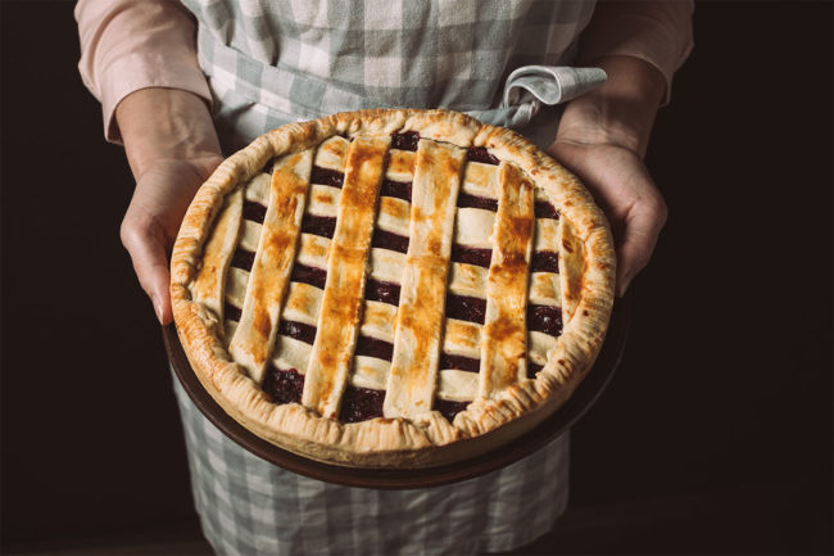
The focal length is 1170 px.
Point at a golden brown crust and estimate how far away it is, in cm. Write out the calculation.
Location: (429, 425)
Endpoints: (178, 325), (610, 290)
Span in pixels = √((610 − 178)² + (325 − 290)²) = 433 px
True span ≈ 25.8 cm
Distance from the camera = focal length × true span / span in pixels = 1170 × 25.8 / 433 = 69.7 cm
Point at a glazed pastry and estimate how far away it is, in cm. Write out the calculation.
Location: (390, 288)
Endpoints: (171, 292), (610, 284)
Span in pixels = √((610 − 171)² + (292 − 284)²) = 439 px
True span ≈ 27.1 cm
Distance from the camera = focal length × true span / span in pixels = 1170 × 27.1 / 439 = 72.2 cm
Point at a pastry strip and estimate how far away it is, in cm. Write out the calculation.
Location: (345, 278)
Endpoints: (320, 414), (371, 139)
Span in pixels = √((371 − 320)² + (414 − 139)²) = 280 px
True span ≈ 17.1 cm
Distance from the camera = focal length × true span / span in pixels = 1170 × 17.1 / 280 = 71.5 cm
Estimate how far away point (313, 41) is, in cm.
74.8
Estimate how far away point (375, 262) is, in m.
0.731
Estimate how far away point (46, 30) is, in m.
0.943
